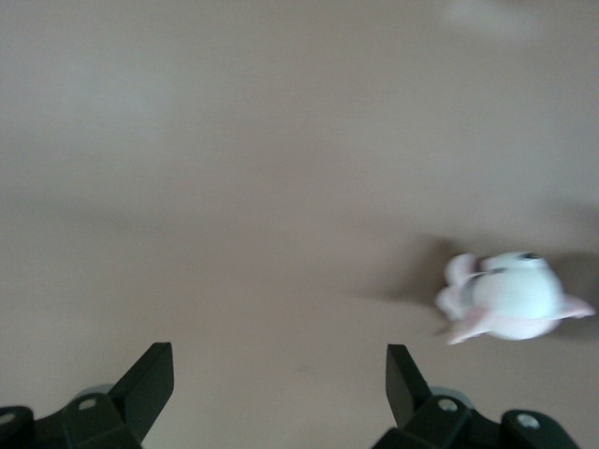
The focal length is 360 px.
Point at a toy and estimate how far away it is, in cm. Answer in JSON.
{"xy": [512, 299], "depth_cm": 44.0}
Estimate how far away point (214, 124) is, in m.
0.524
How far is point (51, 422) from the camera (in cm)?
10.6
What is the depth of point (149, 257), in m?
0.554
